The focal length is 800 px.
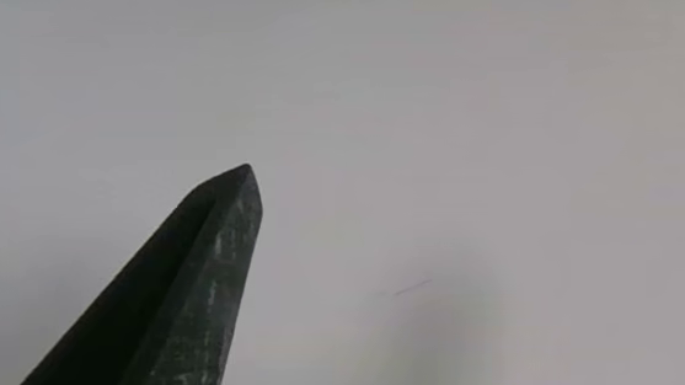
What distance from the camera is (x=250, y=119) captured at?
0.846 feet

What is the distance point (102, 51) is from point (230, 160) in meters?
0.060

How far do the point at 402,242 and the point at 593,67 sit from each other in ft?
0.284

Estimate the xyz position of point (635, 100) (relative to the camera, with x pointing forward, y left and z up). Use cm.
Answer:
(24.4, -9.4, 3.0)

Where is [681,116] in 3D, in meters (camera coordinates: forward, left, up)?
(0.240, -0.108, 0.025)

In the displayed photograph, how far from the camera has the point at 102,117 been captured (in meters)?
0.264

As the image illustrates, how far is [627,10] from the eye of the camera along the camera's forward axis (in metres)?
0.259

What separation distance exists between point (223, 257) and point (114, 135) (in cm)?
16.4

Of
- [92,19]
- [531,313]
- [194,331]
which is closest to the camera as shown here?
[194,331]

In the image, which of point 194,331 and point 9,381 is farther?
point 9,381

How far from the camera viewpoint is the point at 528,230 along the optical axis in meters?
0.230

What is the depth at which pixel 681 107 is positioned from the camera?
241mm

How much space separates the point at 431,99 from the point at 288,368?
0.094 m

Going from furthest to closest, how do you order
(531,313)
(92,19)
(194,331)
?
(92,19) > (531,313) > (194,331)

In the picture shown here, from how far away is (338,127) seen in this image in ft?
0.829

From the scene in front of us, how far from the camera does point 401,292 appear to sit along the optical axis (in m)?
0.228

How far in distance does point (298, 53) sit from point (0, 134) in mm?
94

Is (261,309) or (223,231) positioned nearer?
(223,231)

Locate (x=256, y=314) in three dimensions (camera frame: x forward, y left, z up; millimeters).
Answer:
(231, 23, -35)

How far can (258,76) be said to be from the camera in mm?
264

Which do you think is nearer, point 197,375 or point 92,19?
point 197,375

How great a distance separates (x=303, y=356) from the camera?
0.224 metres

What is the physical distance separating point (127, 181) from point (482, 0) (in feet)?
0.418
